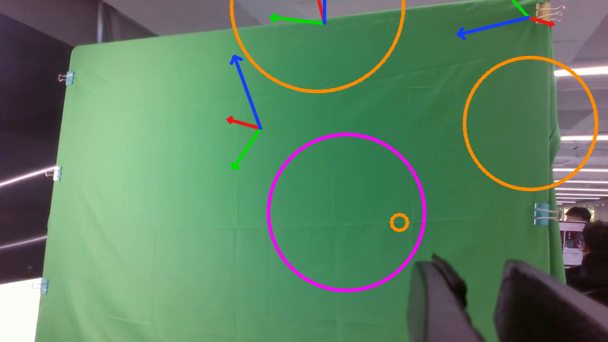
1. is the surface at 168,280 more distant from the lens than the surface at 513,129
yes
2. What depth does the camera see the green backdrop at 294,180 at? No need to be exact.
about 789 mm
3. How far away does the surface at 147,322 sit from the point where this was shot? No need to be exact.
about 861 mm
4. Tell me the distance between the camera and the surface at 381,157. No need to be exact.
about 740 mm
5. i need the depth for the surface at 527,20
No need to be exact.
about 680 mm
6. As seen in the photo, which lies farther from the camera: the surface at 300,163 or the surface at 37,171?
the surface at 37,171
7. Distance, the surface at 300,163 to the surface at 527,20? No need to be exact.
about 436 mm
